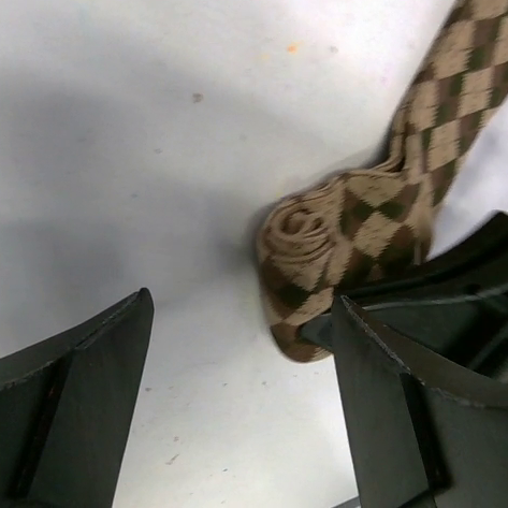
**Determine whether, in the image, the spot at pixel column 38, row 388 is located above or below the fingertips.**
Below.

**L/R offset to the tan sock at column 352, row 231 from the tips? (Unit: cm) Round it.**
Right: 5 cm.

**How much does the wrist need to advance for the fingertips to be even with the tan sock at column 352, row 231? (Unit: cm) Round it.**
6 cm.

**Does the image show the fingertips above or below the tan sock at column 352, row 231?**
Below.

